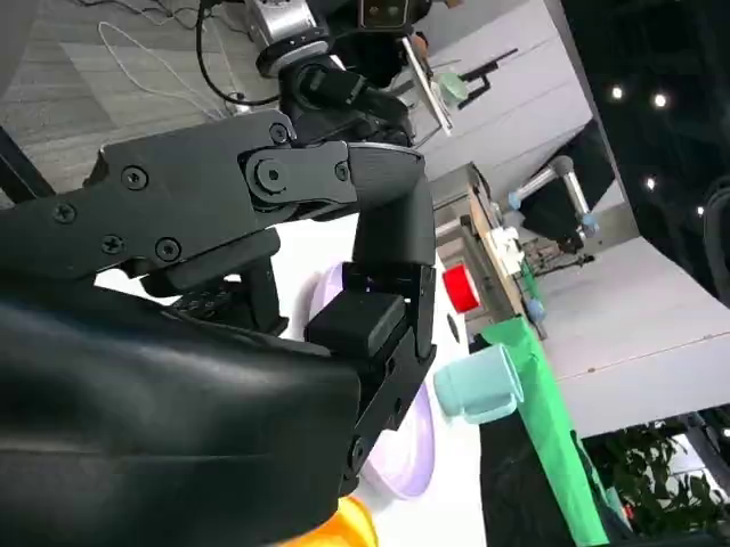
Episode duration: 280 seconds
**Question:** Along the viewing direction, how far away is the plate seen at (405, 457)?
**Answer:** approx. 0.38 m

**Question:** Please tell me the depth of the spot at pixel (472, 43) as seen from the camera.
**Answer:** approx. 2.86 m

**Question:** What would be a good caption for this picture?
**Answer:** A black robotic gripper reaches over a white table of colourful tableware in a robotics workspace.

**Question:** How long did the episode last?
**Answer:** The episode lasted 280 seconds.

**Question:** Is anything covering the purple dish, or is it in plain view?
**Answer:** It is partly hidden behind the black gripper.

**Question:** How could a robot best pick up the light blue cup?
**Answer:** It could grip the handle or gently pinch the rim, keeping the cup steady as it lifts.

